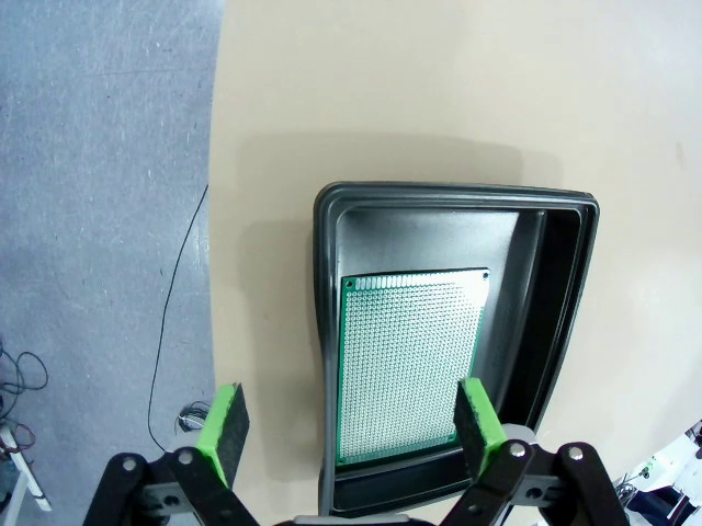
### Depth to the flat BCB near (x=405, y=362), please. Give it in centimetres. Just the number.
20.4

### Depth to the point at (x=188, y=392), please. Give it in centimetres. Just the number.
114.5

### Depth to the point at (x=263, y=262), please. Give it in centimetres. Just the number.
16.5

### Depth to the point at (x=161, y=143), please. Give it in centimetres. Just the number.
88.4

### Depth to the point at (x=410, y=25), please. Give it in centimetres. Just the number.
14.7

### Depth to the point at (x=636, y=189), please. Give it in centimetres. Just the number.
21.9

